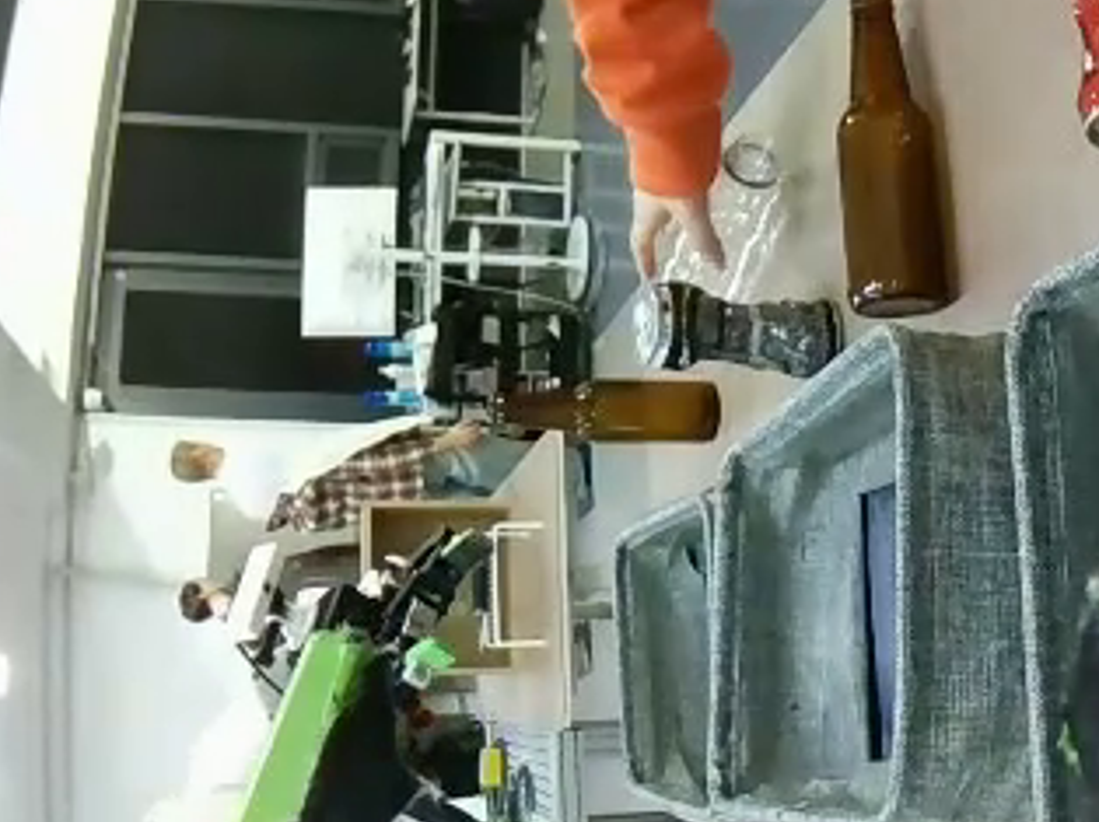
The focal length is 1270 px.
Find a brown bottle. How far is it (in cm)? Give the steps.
Pixel: (890, 194)
Edge pixels: (837, 156), (931, 148)
Size in the image = √((931 - 837)² + (156 - 148)²) = 94 px
True size ≈ 5.3 cm
Depth = focal length × true size / size in the image = 1270 × 5.3 / 94 = 71.6 cm
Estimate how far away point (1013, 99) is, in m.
0.628
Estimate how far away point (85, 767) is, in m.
4.682
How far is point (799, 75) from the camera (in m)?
0.916
